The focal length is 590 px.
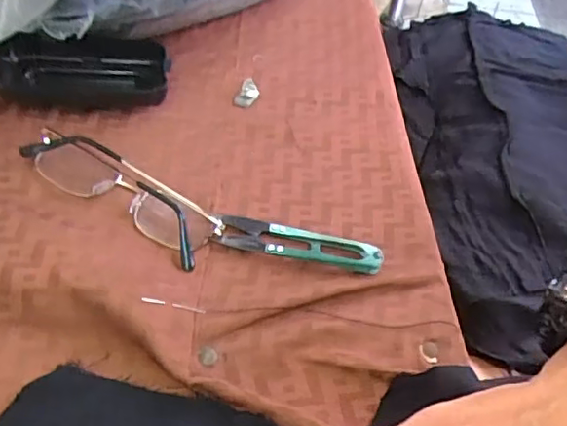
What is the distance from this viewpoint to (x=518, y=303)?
447mm

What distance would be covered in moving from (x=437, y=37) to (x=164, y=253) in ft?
1.44

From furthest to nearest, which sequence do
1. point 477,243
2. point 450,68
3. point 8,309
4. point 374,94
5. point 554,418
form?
point 450,68
point 477,243
point 374,94
point 8,309
point 554,418

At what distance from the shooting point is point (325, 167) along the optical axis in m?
0.40

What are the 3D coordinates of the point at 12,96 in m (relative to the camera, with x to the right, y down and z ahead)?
(-0.181, -0.078, 0.391)

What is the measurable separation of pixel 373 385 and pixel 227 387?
7.7 centimetres

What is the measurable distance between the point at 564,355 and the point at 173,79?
30.8 centimetres

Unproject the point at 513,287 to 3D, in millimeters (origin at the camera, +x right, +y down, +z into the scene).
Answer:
(178, 57, 457)

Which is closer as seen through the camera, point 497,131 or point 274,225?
point 274,225

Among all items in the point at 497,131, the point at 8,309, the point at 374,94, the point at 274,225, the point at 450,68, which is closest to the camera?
the point at 8,309

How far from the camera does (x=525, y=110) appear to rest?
578 millimetres

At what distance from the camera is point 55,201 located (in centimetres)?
35.2

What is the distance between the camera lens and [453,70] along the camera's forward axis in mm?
608

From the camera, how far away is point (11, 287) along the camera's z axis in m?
0.30

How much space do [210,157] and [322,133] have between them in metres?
0.08

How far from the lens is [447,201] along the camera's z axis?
1.695ft

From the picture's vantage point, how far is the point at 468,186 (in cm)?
52.1

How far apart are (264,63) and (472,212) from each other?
0.712 feet

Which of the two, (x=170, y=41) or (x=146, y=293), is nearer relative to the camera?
(x=146, y=293)

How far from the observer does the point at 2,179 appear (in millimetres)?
359

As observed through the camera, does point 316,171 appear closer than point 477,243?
Yes

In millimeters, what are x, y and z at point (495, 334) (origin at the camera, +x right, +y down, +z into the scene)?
(159, 92, 445)

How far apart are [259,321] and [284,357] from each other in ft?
0.08
